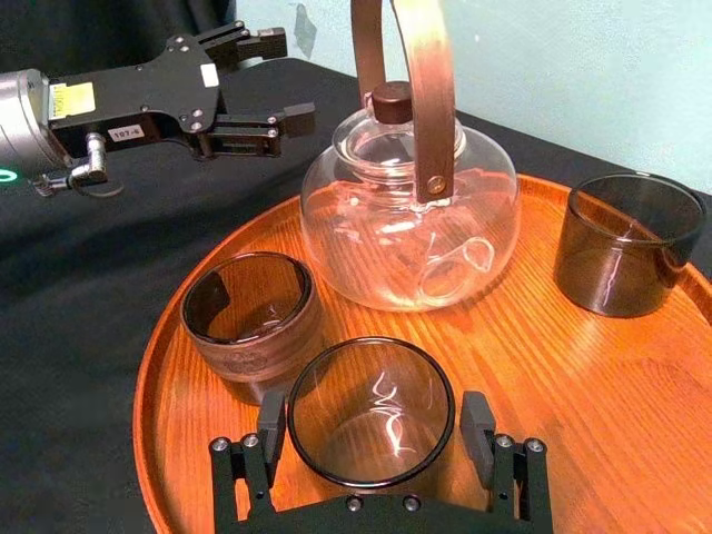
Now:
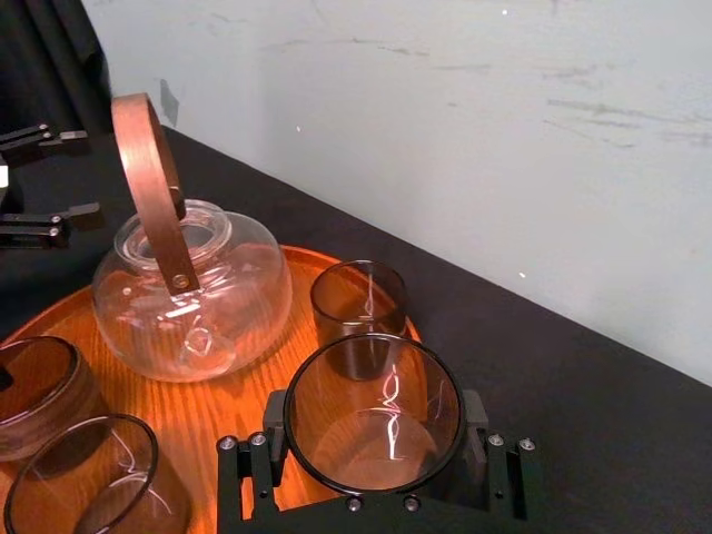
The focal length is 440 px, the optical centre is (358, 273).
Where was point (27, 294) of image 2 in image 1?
[203, 221]
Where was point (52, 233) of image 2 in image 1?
[271, 134]
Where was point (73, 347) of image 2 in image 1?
[302, 265]
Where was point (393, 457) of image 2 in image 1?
out of view
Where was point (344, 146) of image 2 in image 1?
[543, 51]
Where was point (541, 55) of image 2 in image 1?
out of view
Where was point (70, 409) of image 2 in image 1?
[309, 332]
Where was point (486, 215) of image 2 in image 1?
out of view
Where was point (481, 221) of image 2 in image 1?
out of view
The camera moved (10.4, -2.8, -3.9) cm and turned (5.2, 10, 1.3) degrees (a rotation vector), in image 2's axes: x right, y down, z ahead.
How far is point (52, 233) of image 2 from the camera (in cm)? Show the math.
Same point in image 1: (271, 134)
Lens distortion: small
With the camera's turn undone = (271, 134) rotated by (-5.2, -10, -1.3) degrees = (188, 174)
Parallax in x = 188 - 52 = 136 px
Pixels from centre = 188 - 358 = -170 px
Depth = (focal length × move right - pixels from centre × move ahead) / parallax = (440 × 10.4 - (-170) × (-3.9)) / 136 = (4576 - 663) / 136 = 3913 / 136 = 28.8 cm
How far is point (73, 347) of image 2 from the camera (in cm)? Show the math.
Same point in image 1: (302, 265)
Lens distortion: small
With the camera's turn undone = (302, 265) rotated by (-5.2, -10, -1.3) degrees = (221, 308)
Parallax in x = 221 - 73 = 148 px
Pixels from centre = 221 - 358 = -137 px
Depth = (focal length × move right - pixels from centre × move ahead) / parallax = (440 × 10.4 - (-137) × (-3.9)) / 148 = (4576 - 534.3) / 148 = 4041.7 / 148 = 27.3 cm
